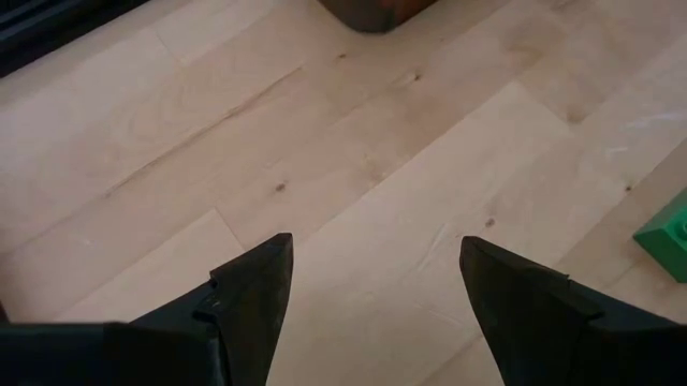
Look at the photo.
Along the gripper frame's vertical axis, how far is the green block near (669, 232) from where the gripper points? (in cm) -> It's 2.0 centimeters down in the gripper's frame.
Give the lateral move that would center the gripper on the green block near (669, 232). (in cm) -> It's 15.2 centimeters right.
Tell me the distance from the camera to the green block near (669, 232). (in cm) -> It's roughly 17.3 centimeters from the lens.
